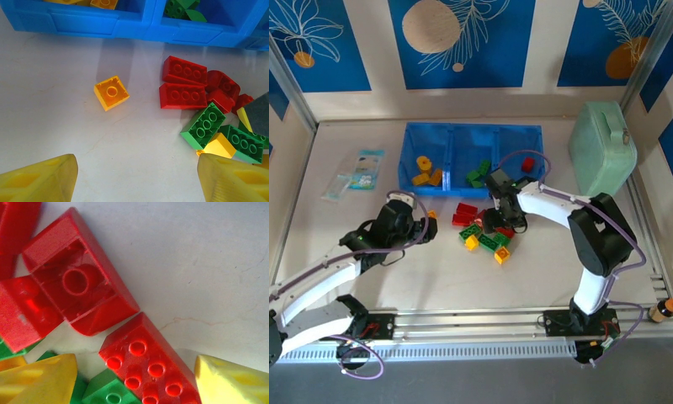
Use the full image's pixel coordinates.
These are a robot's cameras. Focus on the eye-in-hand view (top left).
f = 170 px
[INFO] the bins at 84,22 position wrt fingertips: left: 2.3 inches; up: 2.8 inches; forward: 5.3 inches
